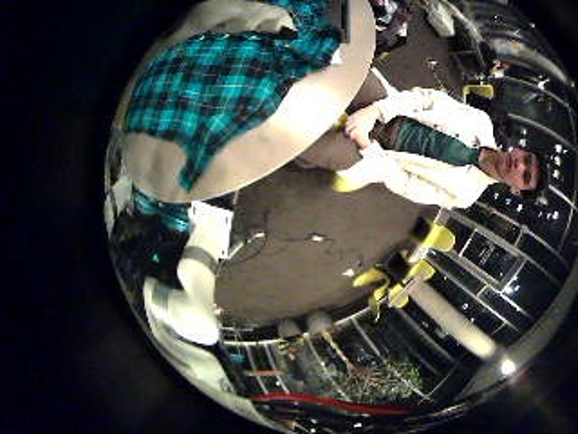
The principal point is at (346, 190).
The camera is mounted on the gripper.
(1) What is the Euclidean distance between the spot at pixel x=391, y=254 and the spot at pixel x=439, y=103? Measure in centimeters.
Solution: 256.3 cm.
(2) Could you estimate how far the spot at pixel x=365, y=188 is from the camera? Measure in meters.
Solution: 1.456 m.
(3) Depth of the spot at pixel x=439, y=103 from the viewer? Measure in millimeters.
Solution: 456 mm.
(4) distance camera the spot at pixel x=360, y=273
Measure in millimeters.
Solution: 2144 mm.
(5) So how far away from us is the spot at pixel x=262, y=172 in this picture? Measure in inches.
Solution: 10.7 in.
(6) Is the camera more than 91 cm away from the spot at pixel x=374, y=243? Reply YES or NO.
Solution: YES.
